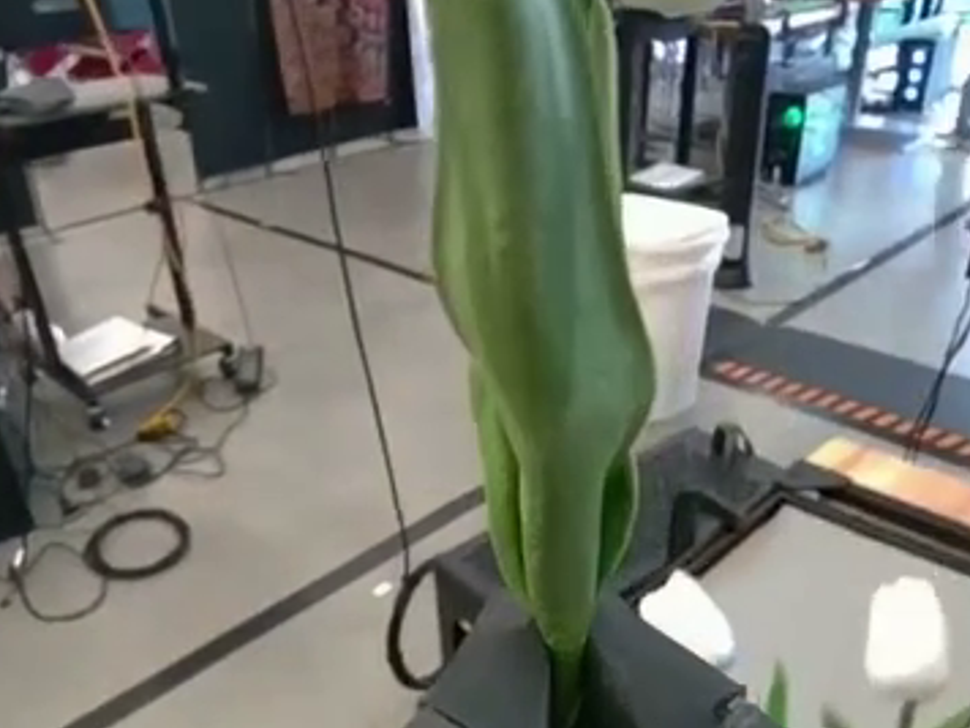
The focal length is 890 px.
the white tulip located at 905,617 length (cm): 5
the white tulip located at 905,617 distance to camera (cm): 33
